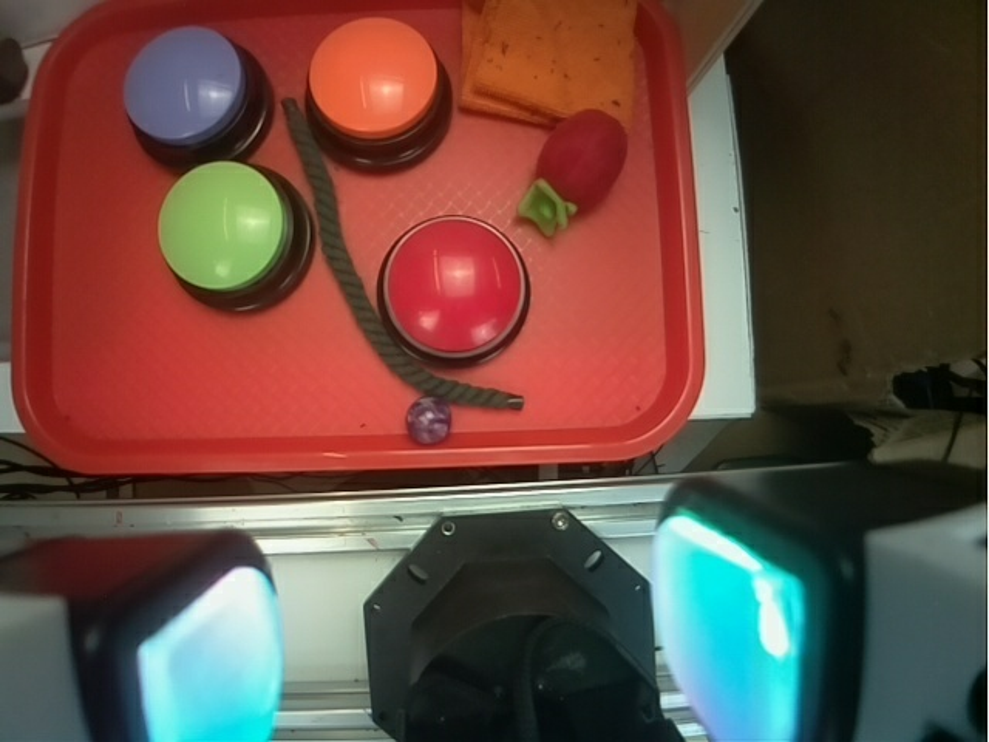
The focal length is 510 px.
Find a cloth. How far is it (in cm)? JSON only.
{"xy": [550, 54], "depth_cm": 29.7}
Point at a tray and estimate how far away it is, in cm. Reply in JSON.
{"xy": [186, 419], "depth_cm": 29.1}
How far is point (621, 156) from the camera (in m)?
0.278
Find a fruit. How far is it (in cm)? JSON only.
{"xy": [584, 159], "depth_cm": 26.9}
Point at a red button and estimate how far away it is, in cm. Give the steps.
Pixel: (453, 285)
Edges: (380, 288), (526, 288)
Span in pixels = 526 − 380 = 146 px
Physical span ≈ 7.9 cm
Depth = focal length × physical span ÷ span in pixels = 510 × 7.9 ÷ 146 = 27.6 cm
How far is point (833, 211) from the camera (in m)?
0.298
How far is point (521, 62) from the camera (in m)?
0.294
